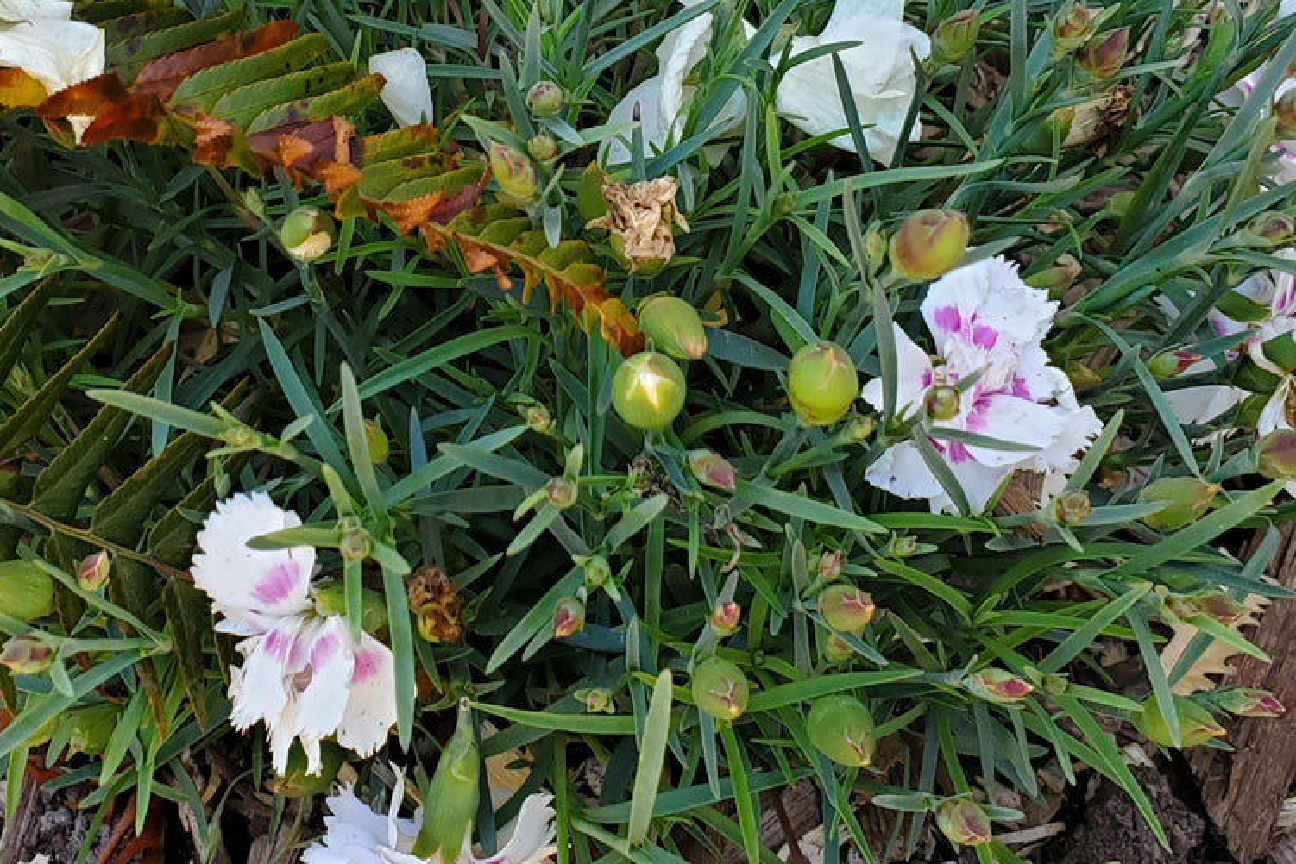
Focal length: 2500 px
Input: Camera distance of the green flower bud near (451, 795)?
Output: about 0.344 metres
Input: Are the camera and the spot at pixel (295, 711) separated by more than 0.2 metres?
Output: yes
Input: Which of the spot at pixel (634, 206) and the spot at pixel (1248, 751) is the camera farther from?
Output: the spot at pixel (1248, 751)
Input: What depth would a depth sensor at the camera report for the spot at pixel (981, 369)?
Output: about 0.355 metres
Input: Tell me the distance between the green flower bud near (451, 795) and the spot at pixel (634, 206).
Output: about 0.085 metres
